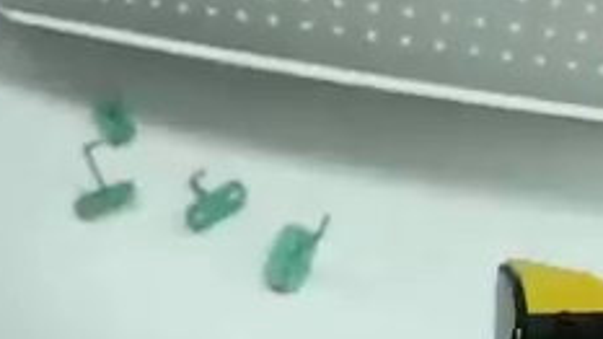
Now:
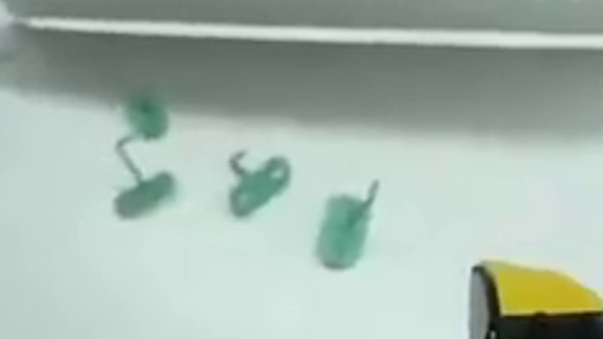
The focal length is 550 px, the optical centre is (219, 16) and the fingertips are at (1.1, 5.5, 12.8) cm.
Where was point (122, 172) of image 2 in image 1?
[86, 175]
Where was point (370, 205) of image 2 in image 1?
[319, 237]
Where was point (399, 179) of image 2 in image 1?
[349, 216]
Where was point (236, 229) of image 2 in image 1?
[190, 244]
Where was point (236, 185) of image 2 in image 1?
[194, 202]
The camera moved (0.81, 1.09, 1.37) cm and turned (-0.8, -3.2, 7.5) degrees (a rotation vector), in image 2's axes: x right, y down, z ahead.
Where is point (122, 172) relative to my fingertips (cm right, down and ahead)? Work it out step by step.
Match in image 1: (86, 175)
Lens distortion: too large to triangulate
Estimated depth ≈ 37.2 cm
Right of the camera ≈ -6.8 cm
Down from the camera ≈ 10.9 cm
Offset = (right, down, depth) - fingertips = (-6.8, 10.9, 37.2) - (1.1, 5.5, 12.8) = (-7.9, 5.4, 24.4) cm
Is that point where the fingertips would close? no
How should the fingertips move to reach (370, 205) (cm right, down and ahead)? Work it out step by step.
Match in image 1: (319, 237)
Lens distortion: too large to triangulate
Estimated depth ≈ 30.2 cm
Right of the camera ≈ 8.9 cm
Down from the camera ≈ 11.1 cm
Offset = (right, down, depth) - fingertips = (8.9, 11.1, 30.2) - (1.1, 5.5, 12.8) = (7.8, 5.6, 17.4) cm
Is that point where the fingertips would close? no
